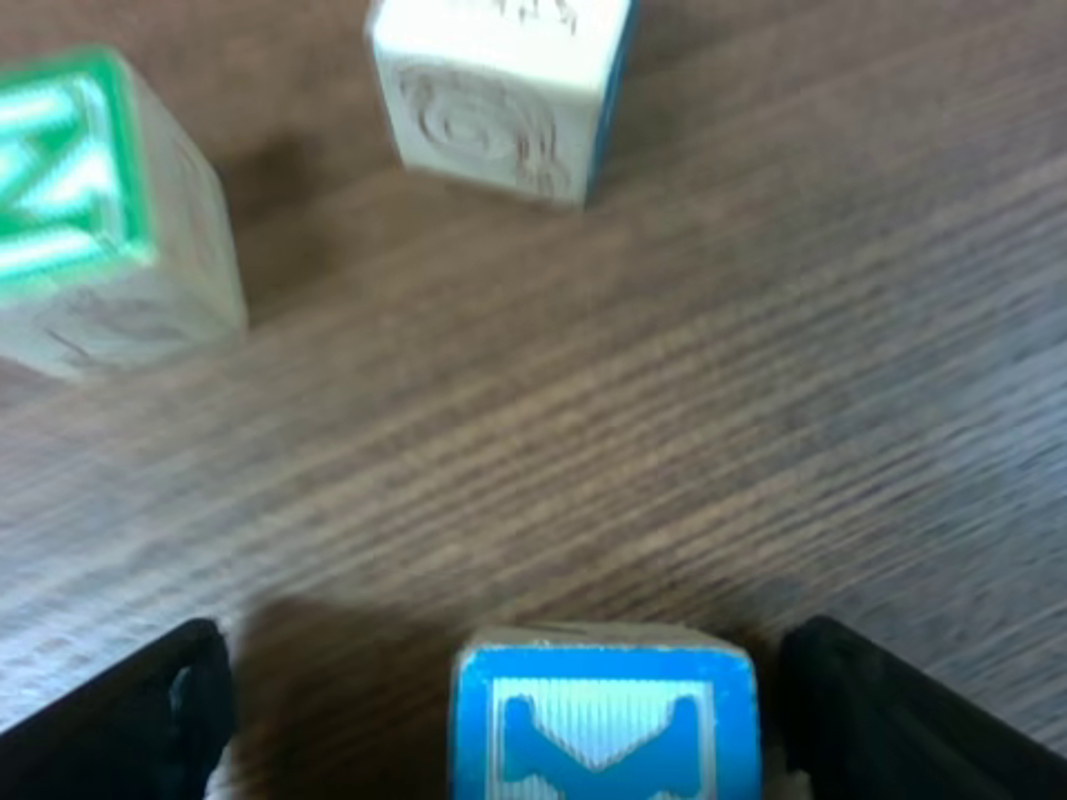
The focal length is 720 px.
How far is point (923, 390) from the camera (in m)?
0.109
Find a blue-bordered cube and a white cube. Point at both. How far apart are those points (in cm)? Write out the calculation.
Blue-bordered cube: pixel (601, 710), depth ≈ 7.1 cm
White cube: pixel (499, 67), depth ≈ 8.8 cm
Difference across the image ≈ 7.2 cm
Depth difference = 8.8 - 7.1 = 1.7 cm
Distance = √(difference across the image² + depth difference²) = √(7.2² + 1.7²) = 7.4 cm
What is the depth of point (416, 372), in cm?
11.1
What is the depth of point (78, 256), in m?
0.083
